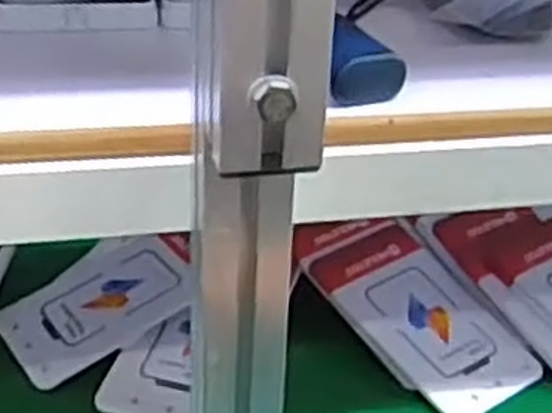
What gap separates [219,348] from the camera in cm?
44.8

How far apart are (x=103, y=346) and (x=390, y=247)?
0.712ft

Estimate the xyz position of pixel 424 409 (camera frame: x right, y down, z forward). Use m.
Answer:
(0.095, 0.130, 0.618)

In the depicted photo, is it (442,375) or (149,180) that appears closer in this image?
(149,180)

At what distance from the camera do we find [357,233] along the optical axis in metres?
0.72

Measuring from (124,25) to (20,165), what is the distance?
130 millimetres

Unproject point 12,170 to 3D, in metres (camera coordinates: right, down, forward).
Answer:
(-0.116, -0.016, 0.428)

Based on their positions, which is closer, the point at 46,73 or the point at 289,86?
the point at 289,86

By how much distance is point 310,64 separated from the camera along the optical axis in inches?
13.35

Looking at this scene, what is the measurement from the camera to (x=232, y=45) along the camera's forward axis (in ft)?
1.09

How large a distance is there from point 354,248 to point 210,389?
0.27 metres

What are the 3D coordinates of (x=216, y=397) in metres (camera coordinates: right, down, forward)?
(-0.028, 0.091, 0.464)

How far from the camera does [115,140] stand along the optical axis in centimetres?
43.4

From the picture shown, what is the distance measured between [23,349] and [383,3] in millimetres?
319

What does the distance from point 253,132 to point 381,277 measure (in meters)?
0.35

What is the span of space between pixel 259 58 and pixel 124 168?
12.1 cm

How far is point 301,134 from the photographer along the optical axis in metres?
0.35

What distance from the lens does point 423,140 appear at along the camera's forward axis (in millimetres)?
462

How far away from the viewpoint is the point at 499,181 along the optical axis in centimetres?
47.4

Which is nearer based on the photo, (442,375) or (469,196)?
(469,196)

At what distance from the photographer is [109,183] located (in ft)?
1.43

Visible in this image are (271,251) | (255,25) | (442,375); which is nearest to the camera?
(255,25)

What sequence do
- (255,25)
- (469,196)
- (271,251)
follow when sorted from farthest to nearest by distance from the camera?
(469,196), (271,251), (255,25)
